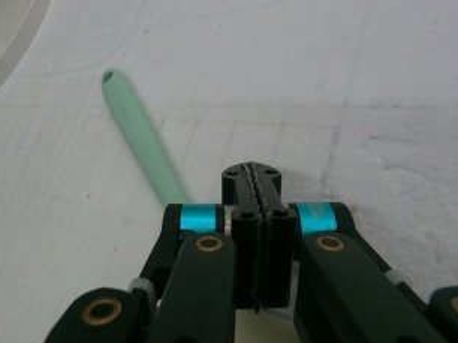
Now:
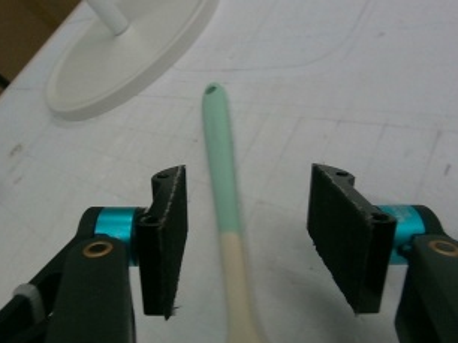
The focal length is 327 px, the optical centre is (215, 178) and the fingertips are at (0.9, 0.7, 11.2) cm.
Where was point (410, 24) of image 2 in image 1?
[166, 21]
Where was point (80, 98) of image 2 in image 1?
out of view
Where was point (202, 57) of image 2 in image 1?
[33, 62]
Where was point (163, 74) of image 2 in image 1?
[4, 81]
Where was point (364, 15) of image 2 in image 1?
[140, 13]
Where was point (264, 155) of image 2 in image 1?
[60, 155]
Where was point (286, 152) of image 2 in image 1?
[74, 150]
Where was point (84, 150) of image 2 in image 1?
out of view
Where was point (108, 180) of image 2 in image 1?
out of view
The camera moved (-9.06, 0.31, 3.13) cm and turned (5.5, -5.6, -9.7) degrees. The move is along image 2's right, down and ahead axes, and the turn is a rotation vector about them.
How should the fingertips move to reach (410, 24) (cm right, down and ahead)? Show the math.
Same point in image 1: (166, 21)
Lens distortion: small
Corrected for the turn = (166, 21) rotated by (-5.5, 5.6, 9.7) degrees = (223, 56)
Disparity in x = 223 - 410 = -187 px
Pixels from centre = 223 - 215 = 8 px
Depth = (focal length * move right - pixels from centre * move ahead) / disparity = (327 * (-9.06) - 8 * 3.13) / (-187) = (-2962.62 - 25.04) / (-187) = -2987.66 / (-187) = 16.0 cm
Right of the camera: about 9.7 cm
Down from the camera: about -7.6 cm
Offset = (right, down, depth) - fingertips = (9.7, -7.6, 16.0) - (0.9, 0.7, 11.2) = (8.8, -8.3, 4.8) cm
Would the fingertips close on that exact spot? no
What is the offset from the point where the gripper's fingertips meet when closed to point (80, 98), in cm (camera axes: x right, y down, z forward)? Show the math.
Same point in image 1: out of view, so can't triangulate
Estimated depth: about 28.4 cm
Right of the camera: about -11.9 cm
Down from the camera: about -7.1 cm
Offset = (right, down, depth) - fingertips = (-11.9, -7.1, 28.4) - (0.9, 0.7, 11.2) = (-12.8, -7.8, 17.2) cm
Would the fingertips close on that exact spot? no
